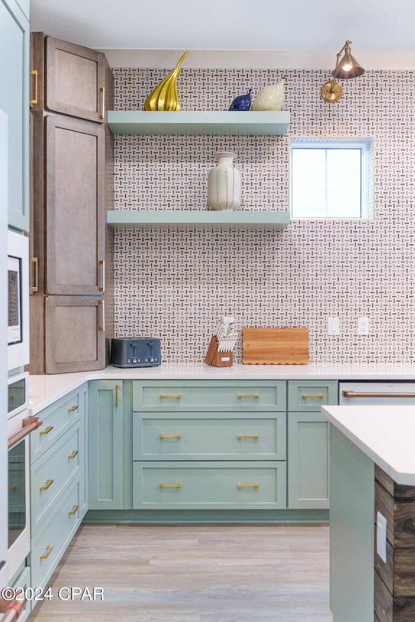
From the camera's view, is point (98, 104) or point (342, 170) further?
point (342, 170)

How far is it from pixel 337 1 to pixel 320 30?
279 millimetres

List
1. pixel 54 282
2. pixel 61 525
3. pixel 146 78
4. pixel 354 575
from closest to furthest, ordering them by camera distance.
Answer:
pixel 354 575
pixel 61 525
pixel 54 282
pixel 146 78

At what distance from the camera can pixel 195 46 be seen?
3014 mm

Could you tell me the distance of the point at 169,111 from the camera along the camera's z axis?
2.99 meters

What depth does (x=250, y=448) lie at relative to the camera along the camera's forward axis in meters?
2.73

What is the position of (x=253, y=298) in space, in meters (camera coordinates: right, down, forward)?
(0.31, -0.08, 3.27)

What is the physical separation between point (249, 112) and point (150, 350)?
1.56 meters

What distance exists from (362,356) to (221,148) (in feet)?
5.48

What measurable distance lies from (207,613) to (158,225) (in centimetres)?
209

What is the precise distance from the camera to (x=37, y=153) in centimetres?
265

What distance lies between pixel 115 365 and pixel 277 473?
1134 mm

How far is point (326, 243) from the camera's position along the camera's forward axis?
328cm

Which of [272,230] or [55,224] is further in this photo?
[272,230]

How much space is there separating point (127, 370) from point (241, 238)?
1.15 m

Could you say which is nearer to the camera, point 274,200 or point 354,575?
point 354,575

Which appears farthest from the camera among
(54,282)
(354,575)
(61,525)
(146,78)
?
(146,78)

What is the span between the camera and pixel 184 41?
9.71 ft

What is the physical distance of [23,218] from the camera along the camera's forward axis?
5.76 feet

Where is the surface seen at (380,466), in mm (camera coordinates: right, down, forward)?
(422, 380, 1197)

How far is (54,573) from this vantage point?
2.26 m

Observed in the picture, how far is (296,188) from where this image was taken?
3.38 meters

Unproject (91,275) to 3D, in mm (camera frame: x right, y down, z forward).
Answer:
(-675, -205, 2842)
